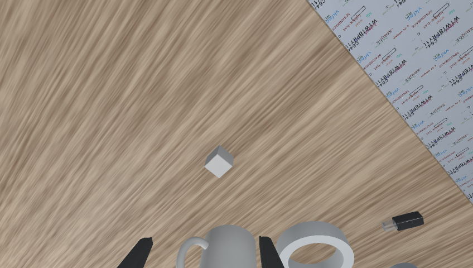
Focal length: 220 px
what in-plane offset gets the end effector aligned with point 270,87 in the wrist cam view 1.9 inches to the right, then 1.3 inches up.
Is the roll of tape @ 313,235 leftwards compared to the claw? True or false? False.
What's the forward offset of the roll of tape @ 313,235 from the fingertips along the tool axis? Roughly 5.7 inches.
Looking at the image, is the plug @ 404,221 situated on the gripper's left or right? Right.
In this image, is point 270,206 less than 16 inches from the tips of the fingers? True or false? True.
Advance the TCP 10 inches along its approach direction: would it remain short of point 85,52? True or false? False.
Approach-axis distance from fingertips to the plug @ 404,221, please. Roughly 6.0 inches.
